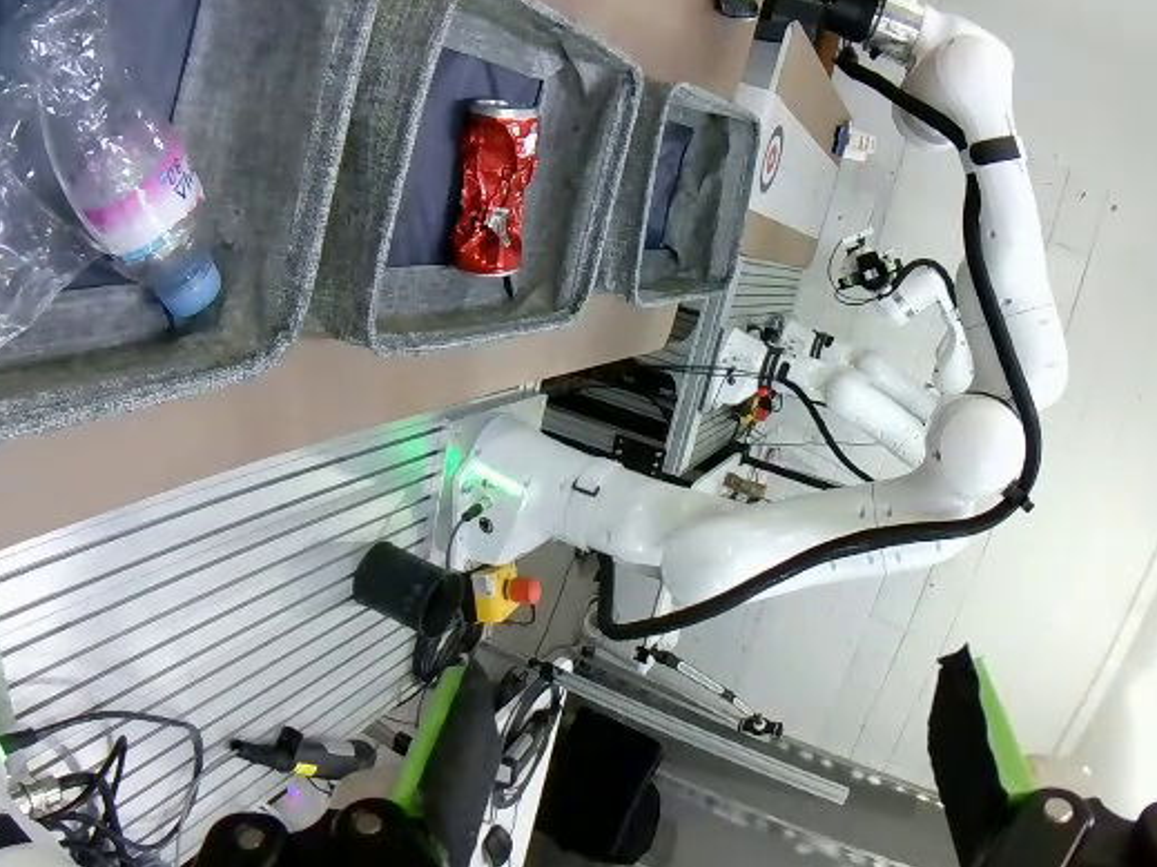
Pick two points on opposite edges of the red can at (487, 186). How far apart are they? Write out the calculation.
Real span ≈ 4.6 cm
Edges: (461, 184), (524, 191)
Apparent span = sqrt((524 - 461)^2 + (191 - 184)^2) = 63 px
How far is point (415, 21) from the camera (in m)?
0.355
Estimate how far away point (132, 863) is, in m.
0.584
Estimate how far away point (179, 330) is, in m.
0.351
